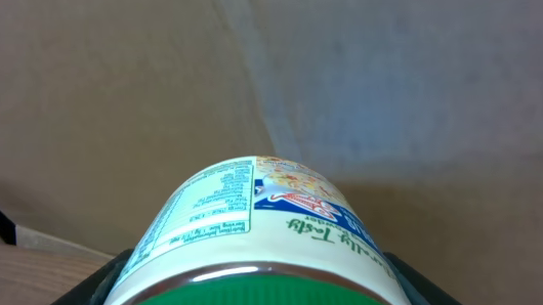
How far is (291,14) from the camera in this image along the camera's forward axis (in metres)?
0.14

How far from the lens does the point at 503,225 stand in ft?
0.55

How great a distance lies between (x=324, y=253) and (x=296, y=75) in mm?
110

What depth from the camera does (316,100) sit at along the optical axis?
166mm

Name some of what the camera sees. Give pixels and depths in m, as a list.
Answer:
- can (248, 230): 0.070 m

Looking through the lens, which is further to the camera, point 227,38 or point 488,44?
point 227,38

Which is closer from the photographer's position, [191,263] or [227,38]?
[191,263]

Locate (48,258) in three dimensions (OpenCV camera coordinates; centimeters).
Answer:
(-29.7, 14.1, 43.5)

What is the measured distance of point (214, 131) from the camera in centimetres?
20.9

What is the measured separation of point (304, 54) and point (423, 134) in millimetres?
67

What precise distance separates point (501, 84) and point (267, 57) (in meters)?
0.10

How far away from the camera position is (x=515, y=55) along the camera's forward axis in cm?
12.1

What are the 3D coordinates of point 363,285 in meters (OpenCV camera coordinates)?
(0.017, 0.025, 0.064)

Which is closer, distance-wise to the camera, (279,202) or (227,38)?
(279,202)

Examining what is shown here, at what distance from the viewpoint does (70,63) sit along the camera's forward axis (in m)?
0.23

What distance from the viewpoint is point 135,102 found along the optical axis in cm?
22.6

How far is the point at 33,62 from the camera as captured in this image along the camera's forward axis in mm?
251
